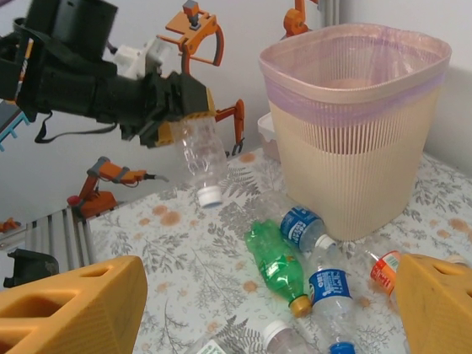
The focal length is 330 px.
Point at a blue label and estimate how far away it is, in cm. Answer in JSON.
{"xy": [327, 282], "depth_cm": 45.8}
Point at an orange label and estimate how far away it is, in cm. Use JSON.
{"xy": [383, 273], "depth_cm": 46.7}
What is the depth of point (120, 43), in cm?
64.8
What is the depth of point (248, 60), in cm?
81.0
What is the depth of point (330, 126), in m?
0.45
